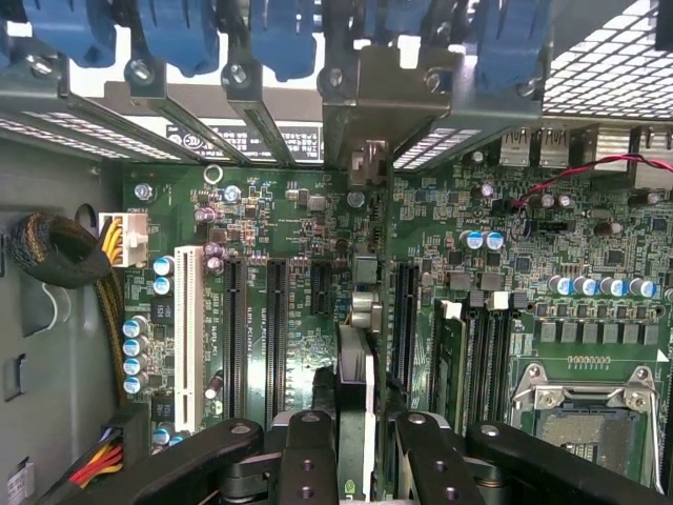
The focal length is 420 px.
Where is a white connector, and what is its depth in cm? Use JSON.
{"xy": [188, 322], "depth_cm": 18.8}
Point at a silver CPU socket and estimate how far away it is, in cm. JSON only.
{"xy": [583, 410], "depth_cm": 20.7}
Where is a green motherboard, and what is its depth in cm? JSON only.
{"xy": [293, 220], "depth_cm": 19.7}
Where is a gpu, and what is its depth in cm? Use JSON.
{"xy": [355, 368], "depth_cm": 13.3}
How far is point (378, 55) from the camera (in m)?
0.086
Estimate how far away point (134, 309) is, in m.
0.198
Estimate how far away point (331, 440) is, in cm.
9.6
